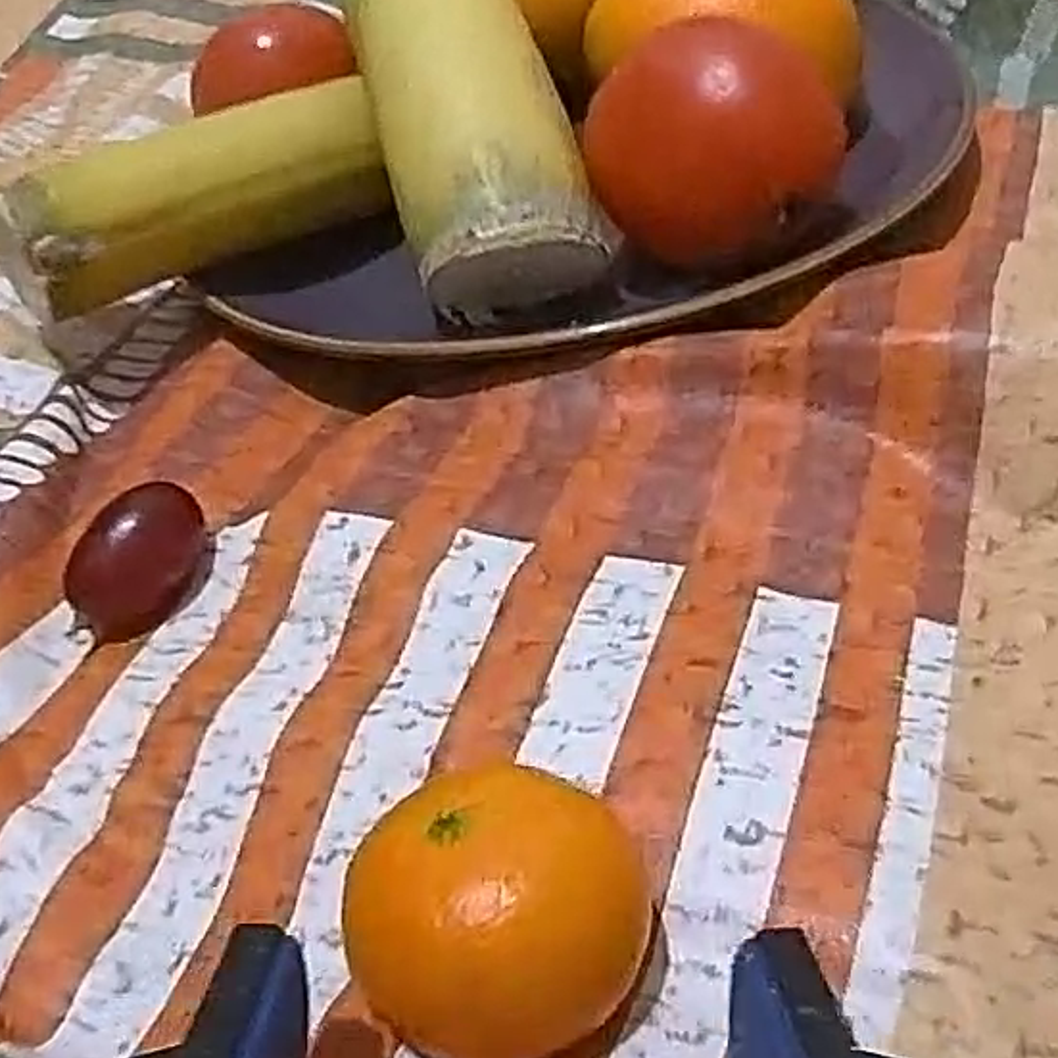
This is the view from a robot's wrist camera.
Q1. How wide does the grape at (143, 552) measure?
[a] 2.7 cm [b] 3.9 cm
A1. [a] 2.7 cm

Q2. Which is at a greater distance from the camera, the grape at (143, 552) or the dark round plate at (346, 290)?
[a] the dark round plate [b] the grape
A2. [a] the dark round plate

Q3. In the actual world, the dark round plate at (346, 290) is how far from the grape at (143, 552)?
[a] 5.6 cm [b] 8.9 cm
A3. [b] 8.9 cm

